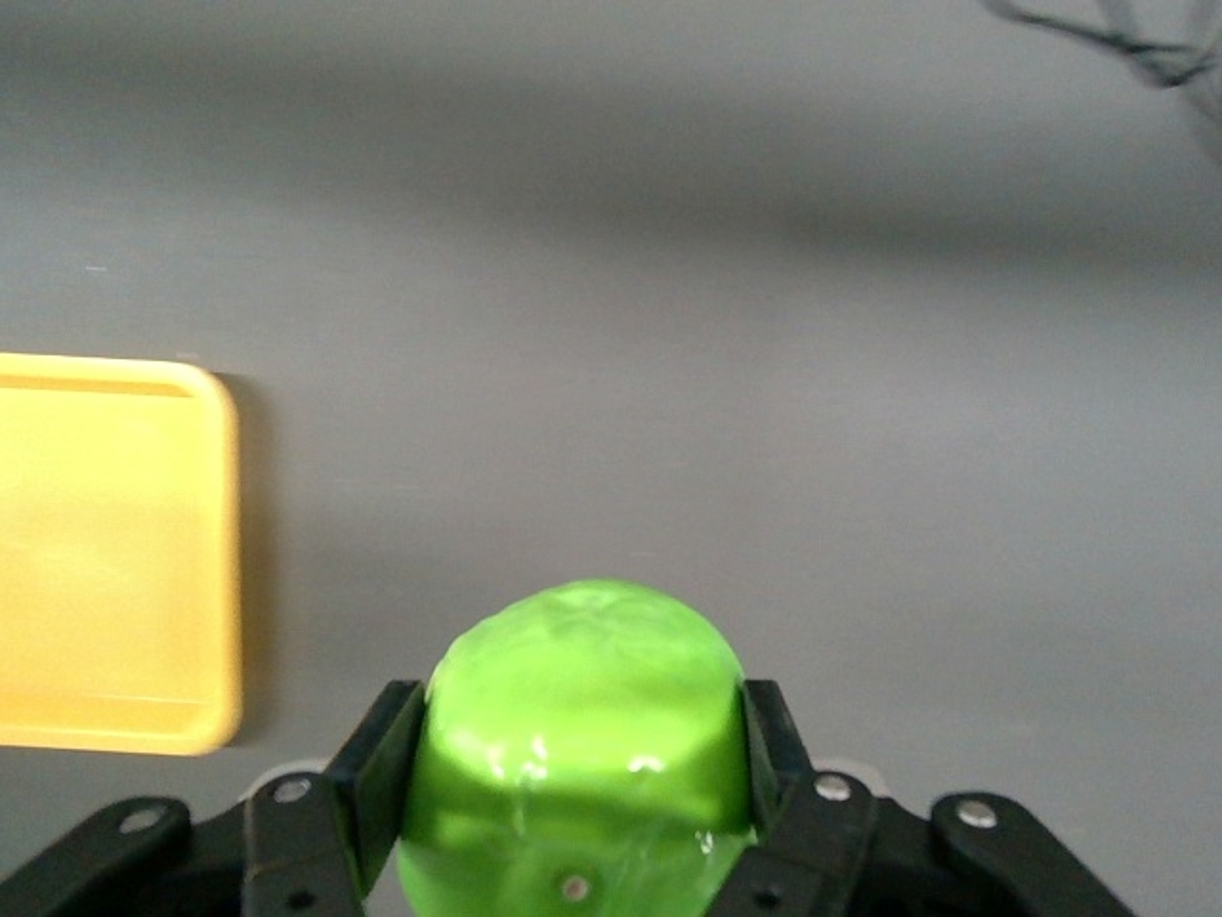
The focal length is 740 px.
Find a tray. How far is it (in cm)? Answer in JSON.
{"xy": [121, 629], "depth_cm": 51.4}
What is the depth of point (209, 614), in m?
0.506
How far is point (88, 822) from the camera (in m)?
0.105
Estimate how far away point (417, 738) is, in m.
0.151
